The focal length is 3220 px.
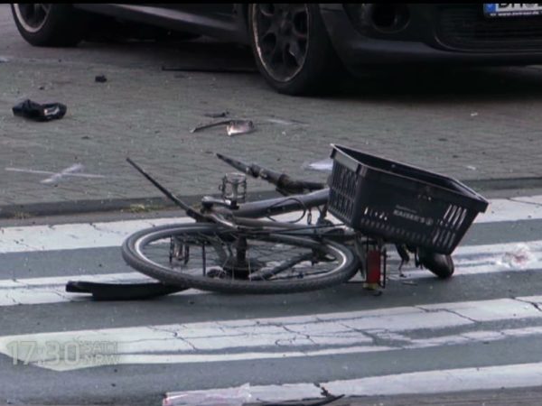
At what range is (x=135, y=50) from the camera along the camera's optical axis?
27623 millimetres

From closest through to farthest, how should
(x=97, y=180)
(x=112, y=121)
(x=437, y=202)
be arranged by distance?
(x=437, y=202), (x=97, y=180), (x=112, y=121)

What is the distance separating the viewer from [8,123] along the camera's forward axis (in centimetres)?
2021

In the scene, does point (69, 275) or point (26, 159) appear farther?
point (26, 159)

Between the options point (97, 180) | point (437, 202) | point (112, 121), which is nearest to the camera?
point (437, 202)

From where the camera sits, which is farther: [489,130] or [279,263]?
[489,130]

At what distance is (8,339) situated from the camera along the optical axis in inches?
469

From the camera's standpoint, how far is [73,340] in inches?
468

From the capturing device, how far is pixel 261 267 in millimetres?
13126

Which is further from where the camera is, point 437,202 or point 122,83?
point 122,83

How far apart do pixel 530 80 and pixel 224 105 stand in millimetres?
3337

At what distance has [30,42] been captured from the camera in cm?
2765

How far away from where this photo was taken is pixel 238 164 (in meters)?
14.2

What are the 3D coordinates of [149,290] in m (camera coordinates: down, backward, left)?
(0.36, -13.02, 0.49)

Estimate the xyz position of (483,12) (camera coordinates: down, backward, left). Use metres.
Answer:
(-1.23, -20.69, -1.37)

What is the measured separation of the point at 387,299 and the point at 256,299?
534 mm

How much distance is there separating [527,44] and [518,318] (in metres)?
8.56

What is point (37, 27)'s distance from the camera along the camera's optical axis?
27.3m

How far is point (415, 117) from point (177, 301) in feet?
26.5

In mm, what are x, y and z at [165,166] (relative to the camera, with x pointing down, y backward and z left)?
(-204, -17913, 586)

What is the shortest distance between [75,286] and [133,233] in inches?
70.8

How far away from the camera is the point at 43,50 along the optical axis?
27114mm

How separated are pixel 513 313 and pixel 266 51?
9610mm
